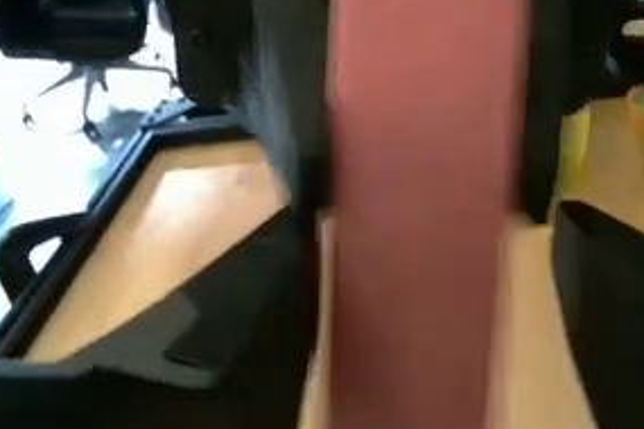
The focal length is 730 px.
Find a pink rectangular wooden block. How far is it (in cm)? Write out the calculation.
Pixel: (428, 19)
Edge pixels: (335, 234), (502, 241)
Apparent size = √((502 − 335)² + (241 − 234)²) = 167 px
Real size ≈ 2.2 cm
Depth = focal length × real size / apparent size = 730 × 2.2 / 167 = 9.6 cm
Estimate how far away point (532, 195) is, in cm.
9.9
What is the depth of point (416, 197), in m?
0.098
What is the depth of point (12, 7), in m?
0.167
